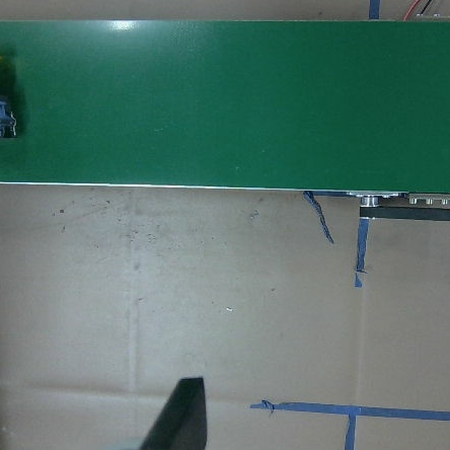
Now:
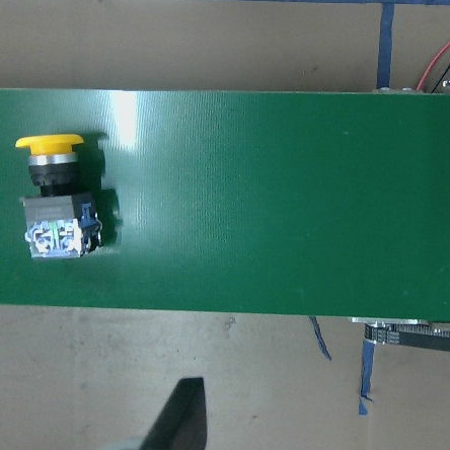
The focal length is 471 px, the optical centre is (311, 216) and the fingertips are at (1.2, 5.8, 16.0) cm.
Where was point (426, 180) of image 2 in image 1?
[399, 85]
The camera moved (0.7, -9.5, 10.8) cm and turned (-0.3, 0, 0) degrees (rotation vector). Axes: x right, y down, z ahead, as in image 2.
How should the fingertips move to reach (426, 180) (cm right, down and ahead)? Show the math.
Same point in image 1: (399, 85)
Lens distortion: small
Corrected for the turn = (399, 85) rotated by (0.3, 0, 0) degrees = (399, 82)
Shift in y = 82 - 180 = -98 px
Pixels from centre = 82 - 216 = -134 px
Depth = (focal length * move down - pixels from centre * move ahead) / shift = (471 * (-9.5) - (-134) * 10.8) / (-98) = (-4474.5 - (-1447.2)) / (-98) = -3027.3 / (-98) = 30.9 cm
Right of the camera = (x - centre x) * depth / focal length = (426 - 311) * 30.9 / 471 = 7.5 cm
Down from the camera = (y - centre y) * depth / focal length = (180 - 216) * 30.9 / 471 = -2.4 cm
Offset = (right, down, depth) - fingertips = (7.5, -2.4, 30.9) - (1.2, 5.8, 16.0) = (6.3, -8.2, 14.9) cm
Would the fingertips close on that exact spot? no
